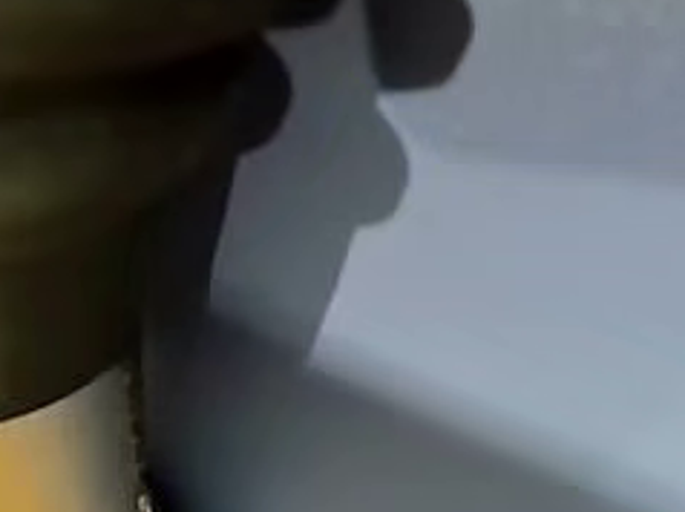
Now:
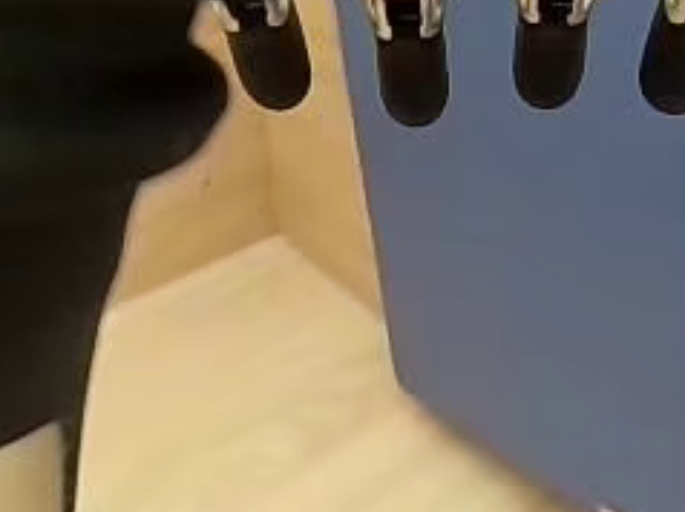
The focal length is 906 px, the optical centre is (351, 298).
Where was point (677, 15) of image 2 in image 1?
moved
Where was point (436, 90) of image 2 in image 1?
moved
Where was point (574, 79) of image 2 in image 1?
moved
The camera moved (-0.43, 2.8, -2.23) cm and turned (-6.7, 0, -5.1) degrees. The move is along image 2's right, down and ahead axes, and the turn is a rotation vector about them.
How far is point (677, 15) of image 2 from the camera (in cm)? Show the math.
In image 1: it moved, so can't triangulate
Estimated depth ≈ 14.9 cm
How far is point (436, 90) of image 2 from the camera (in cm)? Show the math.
In image 1: it moved, so can't triangulate
Estimated depth ≈ 17.8 cm
